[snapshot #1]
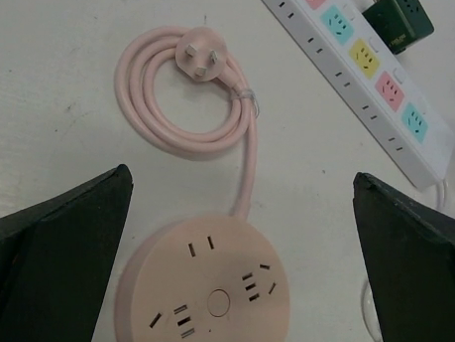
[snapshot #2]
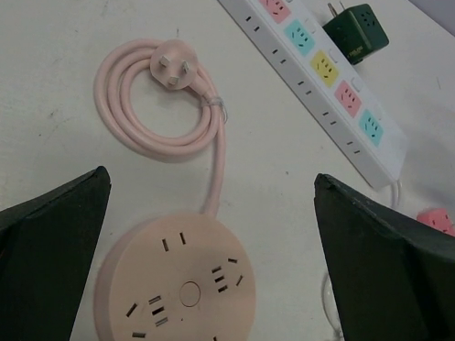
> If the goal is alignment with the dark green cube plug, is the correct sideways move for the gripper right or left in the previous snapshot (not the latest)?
right
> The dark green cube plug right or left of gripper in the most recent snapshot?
right
